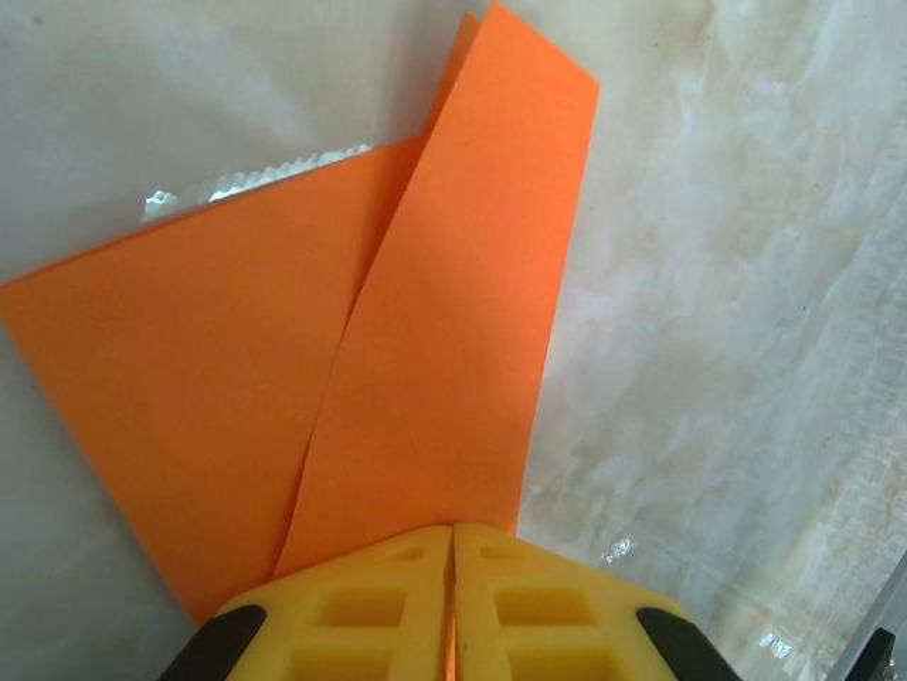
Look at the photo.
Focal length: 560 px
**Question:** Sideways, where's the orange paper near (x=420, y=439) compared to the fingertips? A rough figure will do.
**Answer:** 4 mm left

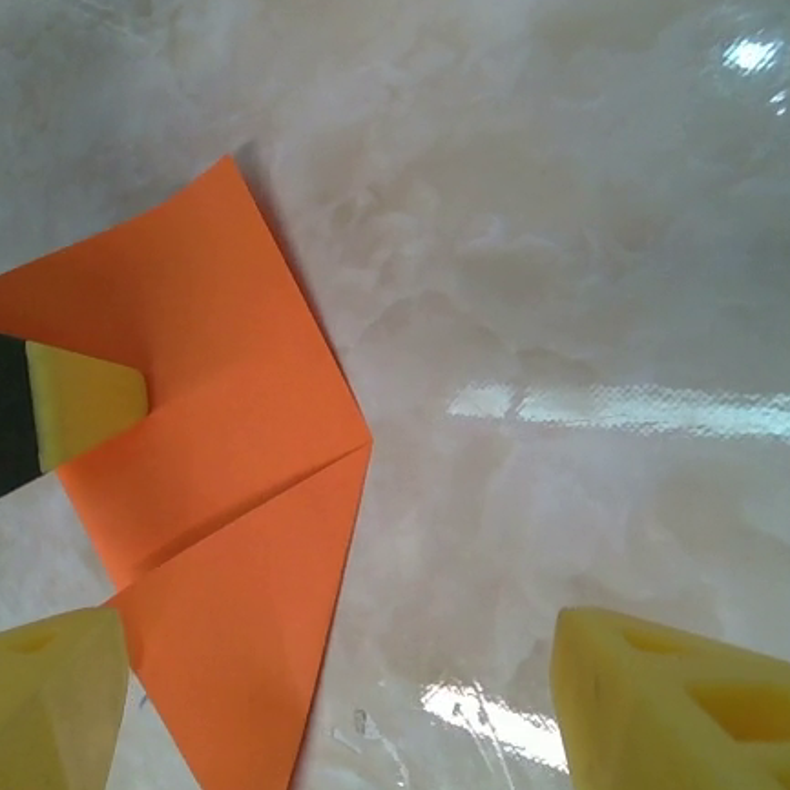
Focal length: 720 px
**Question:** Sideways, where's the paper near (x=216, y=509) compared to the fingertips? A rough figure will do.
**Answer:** 35 mm left

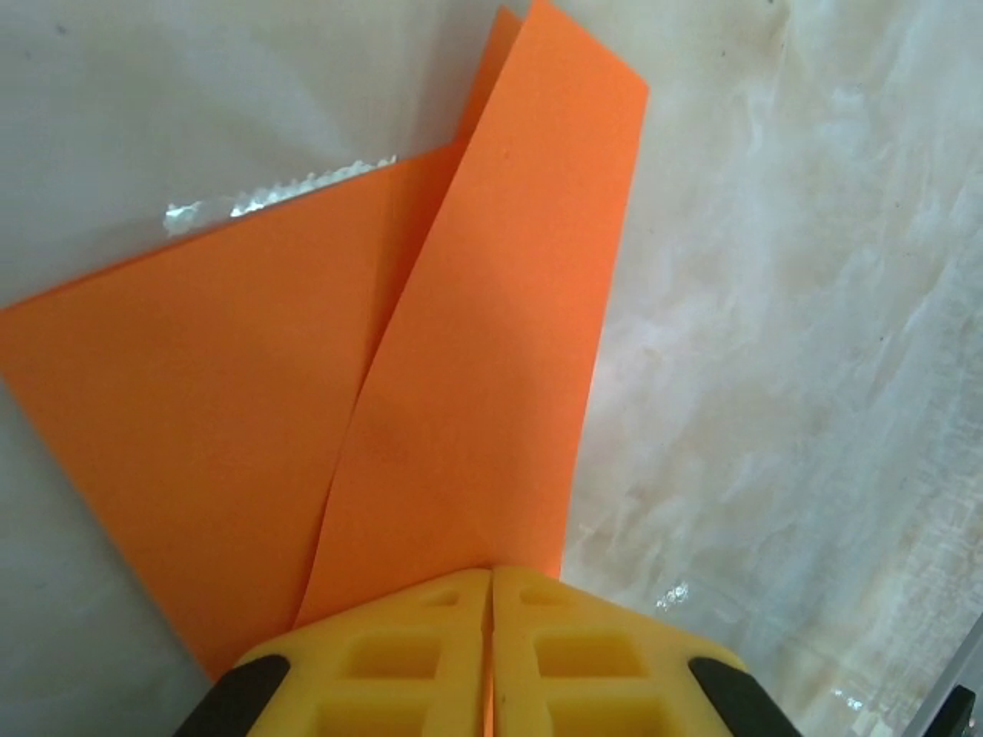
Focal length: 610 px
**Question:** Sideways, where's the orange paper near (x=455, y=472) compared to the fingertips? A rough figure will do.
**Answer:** 4 mm left

